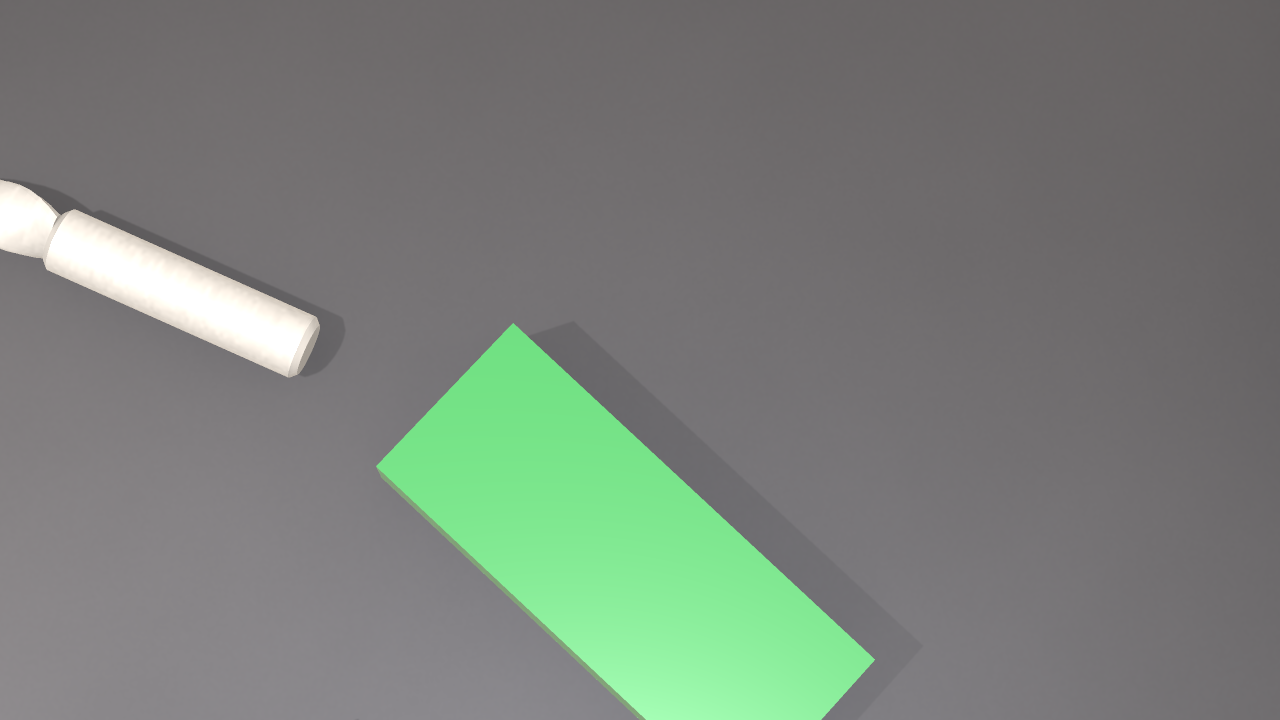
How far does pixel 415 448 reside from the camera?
306 mm

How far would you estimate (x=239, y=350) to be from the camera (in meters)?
0.316

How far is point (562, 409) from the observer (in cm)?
30.8

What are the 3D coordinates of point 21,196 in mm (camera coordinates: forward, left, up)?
(317, 83, 22)

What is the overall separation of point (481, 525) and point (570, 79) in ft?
0.220

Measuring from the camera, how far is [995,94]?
33.4 centimetres

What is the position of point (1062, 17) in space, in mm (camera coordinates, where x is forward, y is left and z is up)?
(337, -61, 49)

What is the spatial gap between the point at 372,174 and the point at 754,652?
0.085m

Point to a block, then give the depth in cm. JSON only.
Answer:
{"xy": [615, 550], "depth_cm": 30.6}

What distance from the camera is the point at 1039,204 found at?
33.2 centimetres

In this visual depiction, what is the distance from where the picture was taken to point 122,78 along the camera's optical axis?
32.7 cm

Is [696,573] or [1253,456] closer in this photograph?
[696,573]

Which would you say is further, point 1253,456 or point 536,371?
point 1253,456

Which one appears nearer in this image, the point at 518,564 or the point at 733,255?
the point at 518,564

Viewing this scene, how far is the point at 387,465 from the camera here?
305 mm

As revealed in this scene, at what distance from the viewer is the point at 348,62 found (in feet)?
1.079

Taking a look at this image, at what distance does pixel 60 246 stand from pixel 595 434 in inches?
2.99
